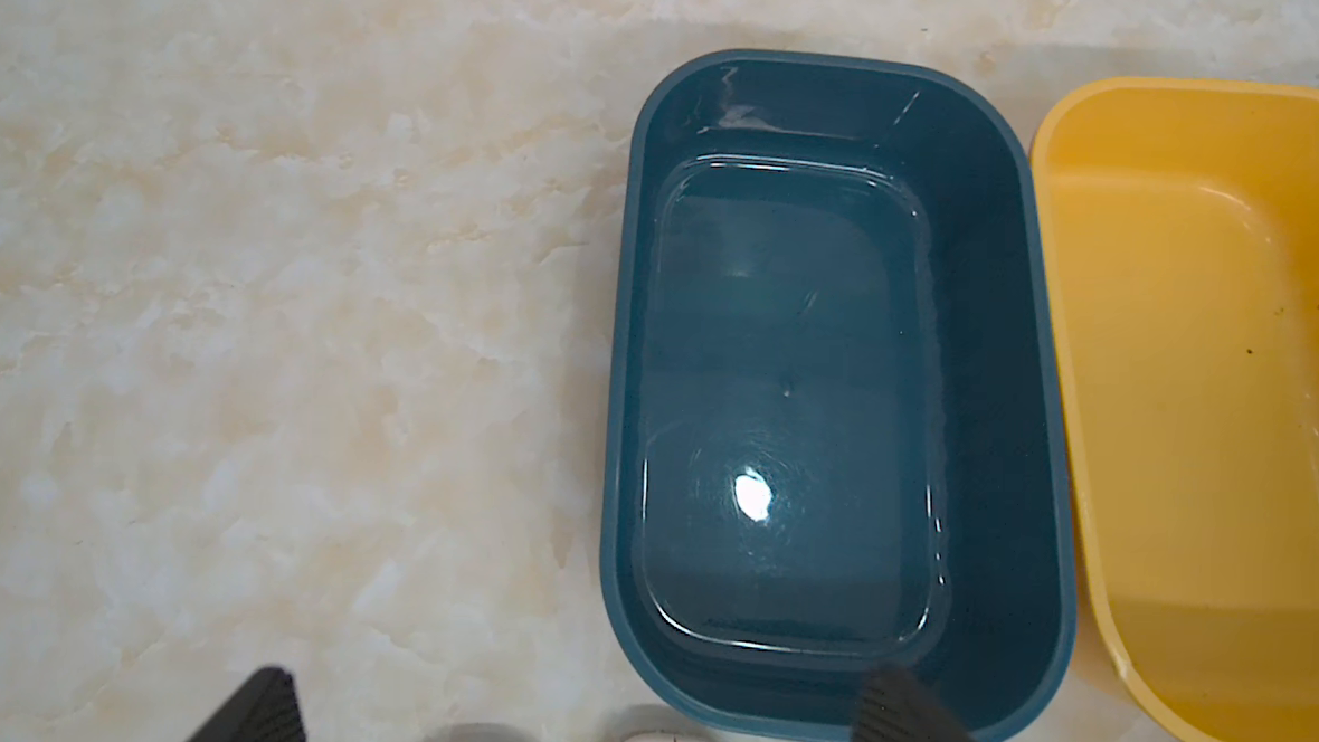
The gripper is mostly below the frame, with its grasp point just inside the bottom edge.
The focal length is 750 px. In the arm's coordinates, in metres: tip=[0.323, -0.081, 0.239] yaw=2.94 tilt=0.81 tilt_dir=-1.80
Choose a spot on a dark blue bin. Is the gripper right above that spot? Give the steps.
Dark blue bin: pixel (835, 515)
Going straight down, the gripper lands at: (571, 616)
Gap right in the image: about 0.113 m
Gap up in the image: about 0.037 m
Image right, in the arm's axes = (cos(yaw), sin(yaw)) = (cos(2.94), sin(2.94)) = (-0.980, 0.200)
Image up, in the arm's axes = (-sin(yaw), cos(yaw)) = (-0.200, -0.980)
Move = gap right * image right + gap up * image up = 0.113 * (-0.980, 0.200) + 0.037 * (-0.200, -0.980) = (-0.118, -0.014) m
Goal = tip + move = (0.323, -0.081) + (-0.118, -0.014) = (0.205, -0.095) m
Distance to move = sqrt((-0.118)^2 + (-0.014)^2) = 0.119 m
Lined up (within 0.02 m)? 0.119 >= 0.02, so no
